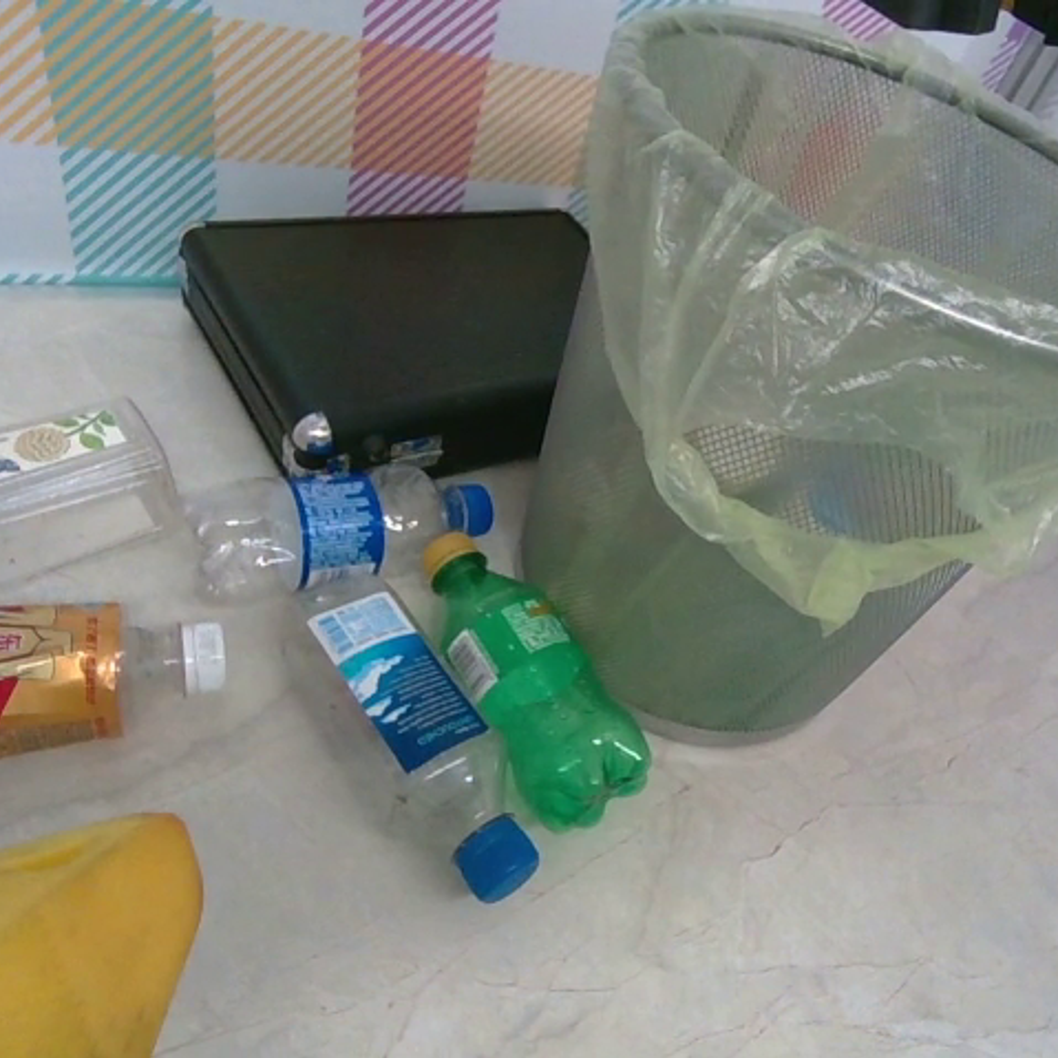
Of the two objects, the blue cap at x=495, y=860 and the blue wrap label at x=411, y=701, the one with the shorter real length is the blue cap.
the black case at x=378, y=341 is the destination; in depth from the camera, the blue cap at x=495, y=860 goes farther
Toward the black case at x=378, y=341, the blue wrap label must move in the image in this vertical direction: up.
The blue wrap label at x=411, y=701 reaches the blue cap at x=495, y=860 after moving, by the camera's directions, 3.9 centimetres to the right, 6.0 centimetres down and 2.1 centimetres back.
